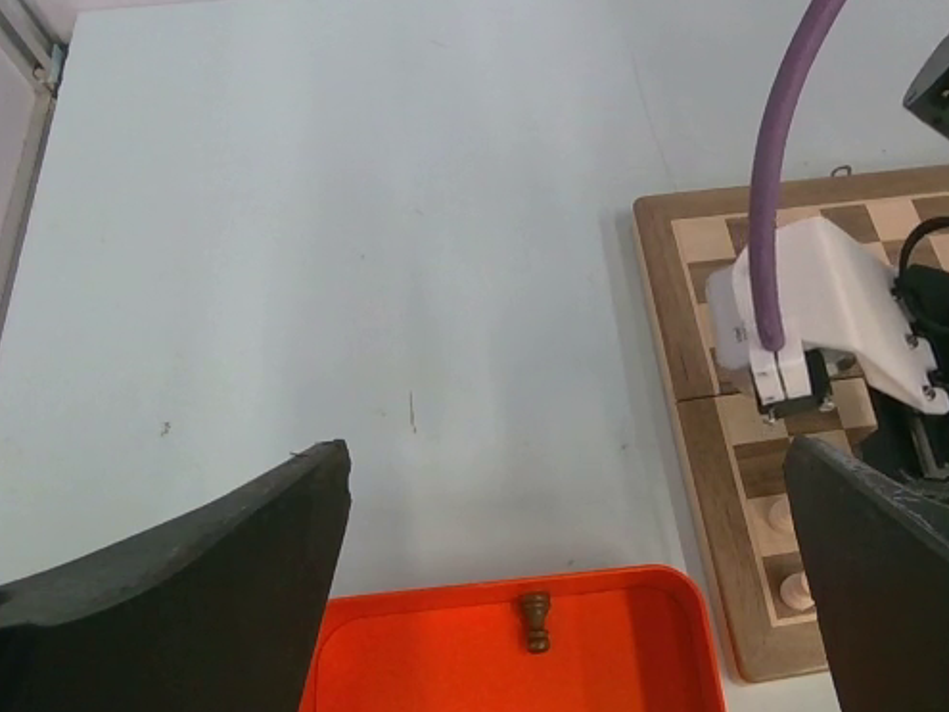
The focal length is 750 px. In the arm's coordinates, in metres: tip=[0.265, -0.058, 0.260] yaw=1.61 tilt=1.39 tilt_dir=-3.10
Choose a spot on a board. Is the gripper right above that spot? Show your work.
Board: pixel (693, 233)
Spot straight below the gripper: (575, 648)
Offset right in the picture: about 0.073 m
Offset up in the picture: about 0.236 m
Picture right, in the arm's axes = (cos(yaw), sin(yaw)) = (cos(1.61), sin(1.61)) = (-0.039, 0.999)
Picture up, in the arm's axes = (-sin(yaw), cos(yaw)) = (-0.999, -0.039)
Move = offset right * picture right + offset up * picture up = 0.073 * (-0.039, 0.999) + 0.236 * (-0.999, -0.039) = (-0.239, 0.064) m
New position = tip + move = (0.265, -0.058) + (-0.239, 0.064) = (0.026, 0.006) m
Length of the move = sqrt((-0.239)^2 + 0.064^2) = 0.247 m
Lined up (within 0.02 m)? 0.247 >= 0.02, so no
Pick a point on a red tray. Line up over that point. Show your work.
Red tray: pixel (428, 711)
Spot straight below the gripper: (575, 648)
Offset right in the picture: about -0.070 m
Offset up in the picture: about -0.028 m
Picture right, in the arm's axes = (cos(yaw), sin(yaw)) = (cos(1.61), sin(1.61)) = (-0.039, 0.999)
Picture up, in the arm's axes = (-sin(yaw), cos(yaw)) = (-0.999, -0.039)
Move = offset right * picture right + offset up * picture up = -0.070 * (-0.039, 0.999) + (-0.028) * (-0.999, -0.039) = (0.031, -0.069) m
New position = tip + move = (0.265, -0.058) + (0.031, -0.069) = (0.296, -0.127) m
Length of the move = sqrt(0.031^2 + (-0.069)^2) = 0.076 m
Lined up already (within 0.02 m)? 0.076 >= 0.02, so no
